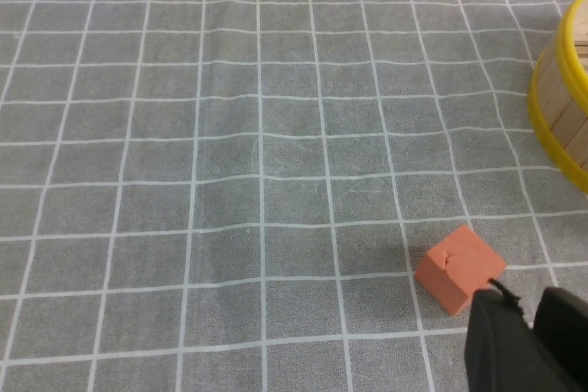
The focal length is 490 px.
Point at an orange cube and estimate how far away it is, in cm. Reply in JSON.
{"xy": [458, 267], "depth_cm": 28.6}
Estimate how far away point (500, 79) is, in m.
0.42
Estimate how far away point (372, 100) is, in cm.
39.7
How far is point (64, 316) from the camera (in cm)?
28.6
